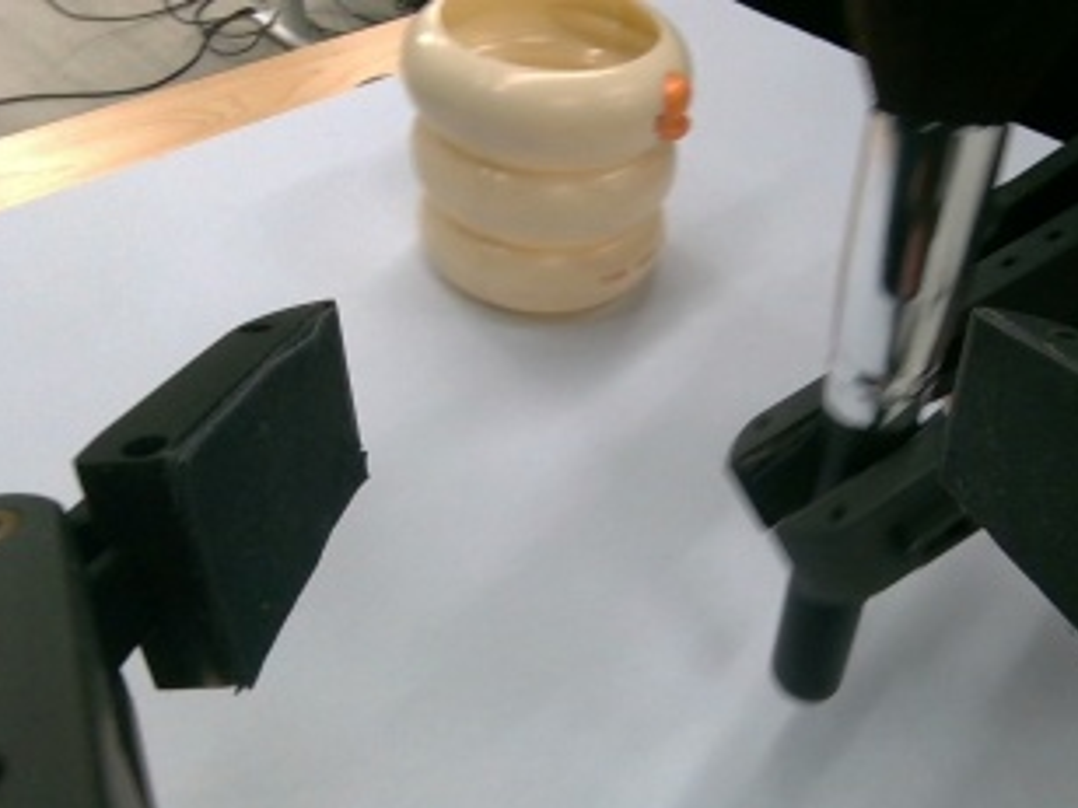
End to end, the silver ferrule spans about 5.4 cm.
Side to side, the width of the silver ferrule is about 2.0 cm.
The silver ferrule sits 12.2 cm from the camera.
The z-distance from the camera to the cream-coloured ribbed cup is 23.9 cm.
